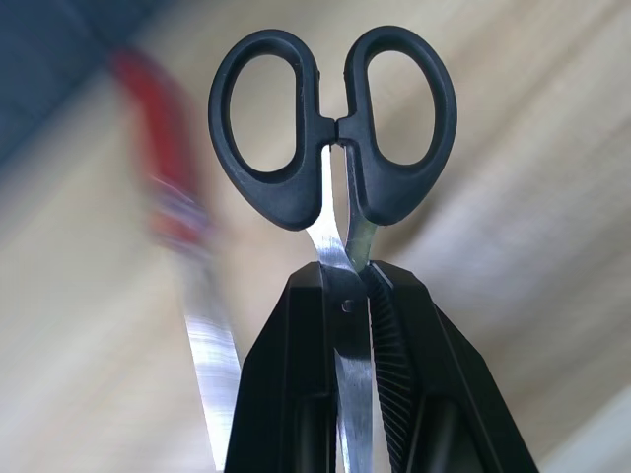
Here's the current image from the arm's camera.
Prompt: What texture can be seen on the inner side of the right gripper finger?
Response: It has a row of fine ridges.

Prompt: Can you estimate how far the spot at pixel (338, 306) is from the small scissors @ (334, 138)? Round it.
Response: 4 centimetres

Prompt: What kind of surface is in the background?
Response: A pale, wood-like surface

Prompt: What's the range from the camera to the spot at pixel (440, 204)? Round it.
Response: 16 centimetres

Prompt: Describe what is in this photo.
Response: A black gripper is holding a pair of scissors by the blades, with their black handles pointing away from it. To the left is a blurry tool with a red handle and a shiny metal blade. A dark blue area is visible in the top left corner.

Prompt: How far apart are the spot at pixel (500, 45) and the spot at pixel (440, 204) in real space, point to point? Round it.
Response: 7 centimetres

